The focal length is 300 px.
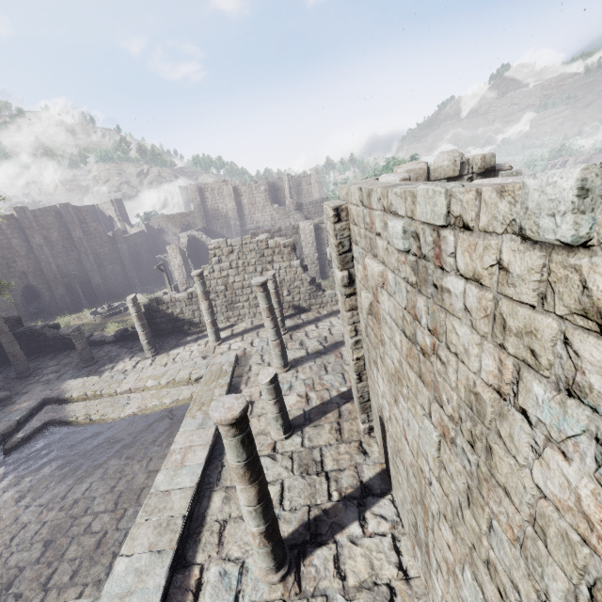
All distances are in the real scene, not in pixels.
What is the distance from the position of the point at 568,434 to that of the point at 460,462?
70.4 inches

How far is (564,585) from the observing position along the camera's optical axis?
6.44ft

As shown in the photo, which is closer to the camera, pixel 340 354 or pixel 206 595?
pixel 206 595

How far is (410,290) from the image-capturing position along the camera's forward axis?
3879 mm

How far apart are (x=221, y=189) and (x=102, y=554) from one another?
147ft

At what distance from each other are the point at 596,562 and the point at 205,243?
3970cm

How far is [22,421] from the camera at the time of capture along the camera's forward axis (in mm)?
11836

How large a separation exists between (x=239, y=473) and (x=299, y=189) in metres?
54.9

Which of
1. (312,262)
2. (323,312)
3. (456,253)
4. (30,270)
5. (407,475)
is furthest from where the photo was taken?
(30,270)

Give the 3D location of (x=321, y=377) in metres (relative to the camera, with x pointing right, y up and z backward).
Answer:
(0.79, -2.98, -11.69)

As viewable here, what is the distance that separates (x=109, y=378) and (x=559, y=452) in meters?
15.9

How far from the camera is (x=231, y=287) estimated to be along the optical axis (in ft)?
57.4

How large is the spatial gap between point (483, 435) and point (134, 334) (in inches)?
763

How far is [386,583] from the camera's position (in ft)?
18.4

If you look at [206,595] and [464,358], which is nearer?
[464,358]

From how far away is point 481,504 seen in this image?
2916 millimetres

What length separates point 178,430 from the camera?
1050cm

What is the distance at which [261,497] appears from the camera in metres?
5.23

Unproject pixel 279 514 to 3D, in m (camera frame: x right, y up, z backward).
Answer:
(-0.50, -4.99, -7.05)

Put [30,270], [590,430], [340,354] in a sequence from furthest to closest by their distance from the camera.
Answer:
[30,270] > [340,354] > [590,430]

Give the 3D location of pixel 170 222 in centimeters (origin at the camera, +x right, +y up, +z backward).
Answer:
(-1972, 1189, -4556)

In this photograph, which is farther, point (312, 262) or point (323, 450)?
point (312, 262)

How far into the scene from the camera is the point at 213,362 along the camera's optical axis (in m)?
13.5
